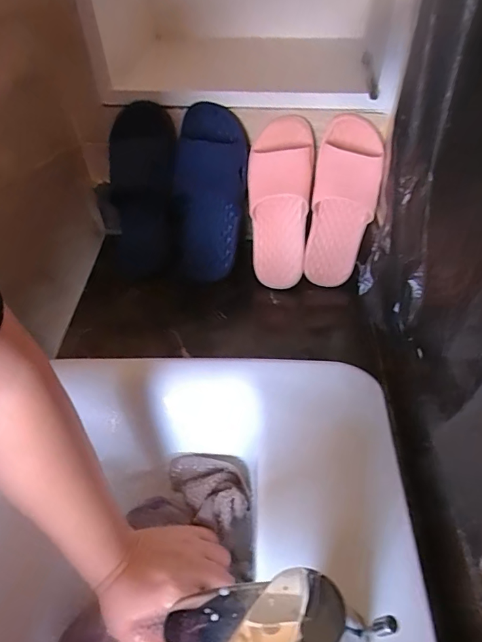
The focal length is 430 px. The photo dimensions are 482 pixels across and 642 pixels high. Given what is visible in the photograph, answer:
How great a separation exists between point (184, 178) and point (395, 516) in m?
0.572

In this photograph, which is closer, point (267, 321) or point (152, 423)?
point (152, 423)

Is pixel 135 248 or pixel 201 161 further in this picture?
pixel 135 248

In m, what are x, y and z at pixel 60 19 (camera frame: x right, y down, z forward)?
(-0.248, -0.415, 0.589)

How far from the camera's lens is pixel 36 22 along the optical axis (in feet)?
1.982

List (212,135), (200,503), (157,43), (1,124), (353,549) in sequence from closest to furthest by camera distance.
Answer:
(353,549)
(200,503)
(212,135)
(1,124)
(157,43)

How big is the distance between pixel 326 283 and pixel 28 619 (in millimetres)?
578

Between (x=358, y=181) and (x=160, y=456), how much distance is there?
495mm

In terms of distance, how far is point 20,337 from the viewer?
1.001 ft

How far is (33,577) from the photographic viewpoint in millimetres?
422

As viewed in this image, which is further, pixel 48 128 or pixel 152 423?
pixel 48 128

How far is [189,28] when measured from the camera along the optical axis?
0.814 metres

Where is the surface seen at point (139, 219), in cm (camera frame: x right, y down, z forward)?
(-18.7, -18.7, 78.7)

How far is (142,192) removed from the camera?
74.8 cm

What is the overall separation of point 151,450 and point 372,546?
0.860 feet

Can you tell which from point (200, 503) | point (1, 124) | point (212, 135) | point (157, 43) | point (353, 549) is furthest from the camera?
point (157, 43)

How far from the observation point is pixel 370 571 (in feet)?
1.186

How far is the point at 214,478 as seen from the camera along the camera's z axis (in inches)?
18.89

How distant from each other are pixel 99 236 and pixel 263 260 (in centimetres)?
33.2

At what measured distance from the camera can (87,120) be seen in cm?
69.1

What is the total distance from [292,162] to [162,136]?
0.211 m

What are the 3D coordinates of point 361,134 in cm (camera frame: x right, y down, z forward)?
(18.4, -28.5, 65.5)

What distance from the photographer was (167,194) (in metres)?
0.736
